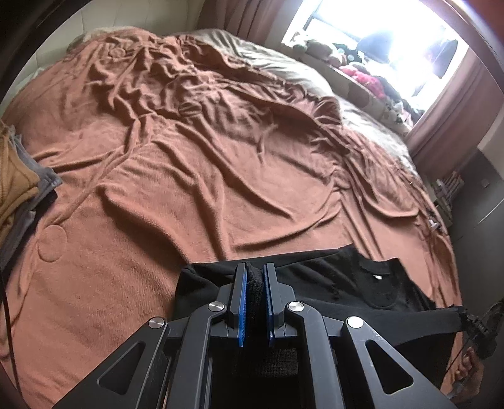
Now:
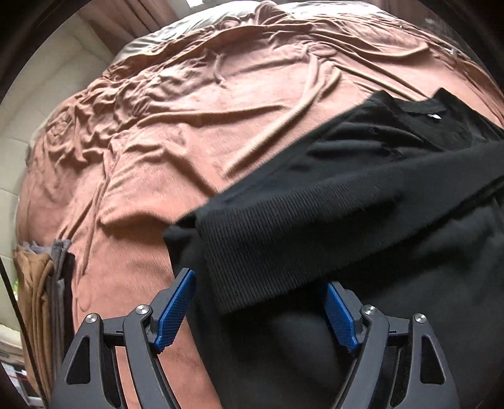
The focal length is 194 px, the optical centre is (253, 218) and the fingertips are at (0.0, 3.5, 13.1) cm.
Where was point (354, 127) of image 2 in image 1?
[324, 265]
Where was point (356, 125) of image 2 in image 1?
[325, 264]
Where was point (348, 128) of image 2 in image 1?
[320, 264]
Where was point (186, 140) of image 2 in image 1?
[217, 192]
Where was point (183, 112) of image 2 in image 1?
[221, 157]
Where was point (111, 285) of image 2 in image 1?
[94, 264]
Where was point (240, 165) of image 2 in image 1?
[246, 247]
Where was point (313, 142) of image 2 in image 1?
[296, 262]
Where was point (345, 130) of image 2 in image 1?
[317, 263]
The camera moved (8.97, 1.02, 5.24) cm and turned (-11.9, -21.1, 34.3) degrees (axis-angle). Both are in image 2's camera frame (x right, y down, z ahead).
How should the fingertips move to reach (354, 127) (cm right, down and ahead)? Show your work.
Same point in image 1: (324, 265)
Lens distortion: too large to triangulate
Depth ≈ 14.2 cm
Right of the camera ≈ 9.1 cm
Down from the camera ≈ -8.2 cm
Offset = (right, down, depth) - fingertips = (9.1, -8.2, 14.2) - (0.0, 3.5, 13.1) = (9.1, -11.7, 1.1) cm
Between the fingers? no
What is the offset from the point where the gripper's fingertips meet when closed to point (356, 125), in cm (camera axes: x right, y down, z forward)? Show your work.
Same point in image 1: (325, 264)
Lens distortion: too large to triangulate
Depth ≈ 14.2 cm
Right of the camera ≈ 9.3 cm
Down from the camera ≈ -8.4 cm
Offset = (right, down, depth) - fingertips = (9.3, -8.4, 14.2) - (0.0, 3.5, 13.1) = (9.3, -11.9, 1.1) cm
Between the fingers? no
